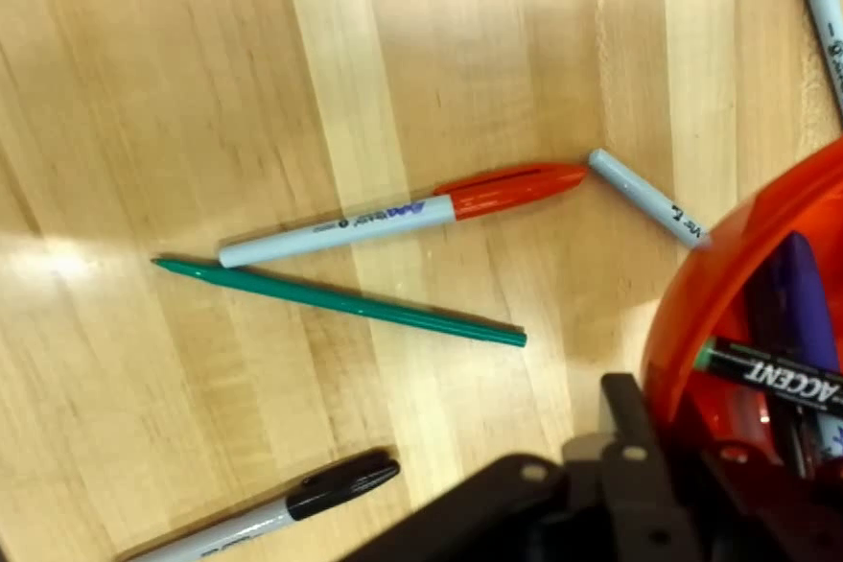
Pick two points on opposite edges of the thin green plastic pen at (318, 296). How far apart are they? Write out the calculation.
Actual size ≈ 14.8 cm
Edges: (152, 261), (525, 341)
Apparent size = √((525 - 152)² + (341 - 261)²) = 381 px
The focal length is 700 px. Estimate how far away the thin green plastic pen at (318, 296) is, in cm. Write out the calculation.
Distance = focal length × actual size / apparent size = 700 × 14.8 / 381 = 27.2 cm
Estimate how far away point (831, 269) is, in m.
0.199
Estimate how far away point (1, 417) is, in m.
0.285
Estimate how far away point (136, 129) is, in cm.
25.3
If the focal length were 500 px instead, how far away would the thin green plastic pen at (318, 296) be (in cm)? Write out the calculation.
Distance = focal length × actual size / apparent size = 500 × 14.8 / 381 = 19.4 cm
